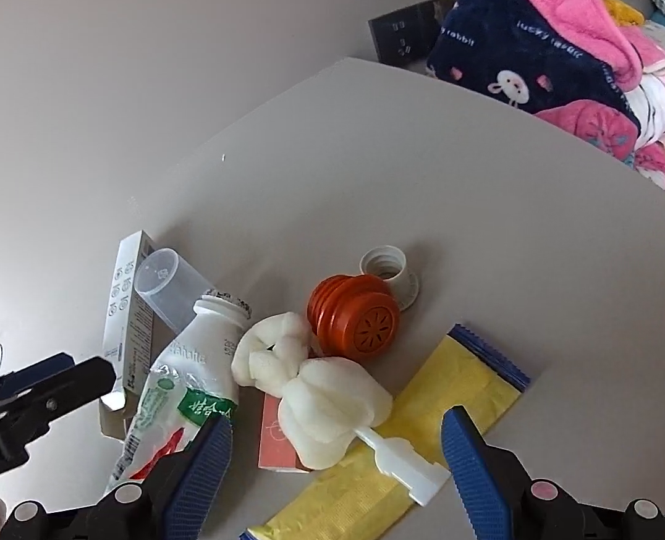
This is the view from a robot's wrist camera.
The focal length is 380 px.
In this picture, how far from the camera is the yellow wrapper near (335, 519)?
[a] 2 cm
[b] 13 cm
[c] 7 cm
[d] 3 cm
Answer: b
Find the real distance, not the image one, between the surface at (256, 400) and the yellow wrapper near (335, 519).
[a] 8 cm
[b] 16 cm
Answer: a
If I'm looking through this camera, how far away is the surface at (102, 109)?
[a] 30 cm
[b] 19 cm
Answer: a
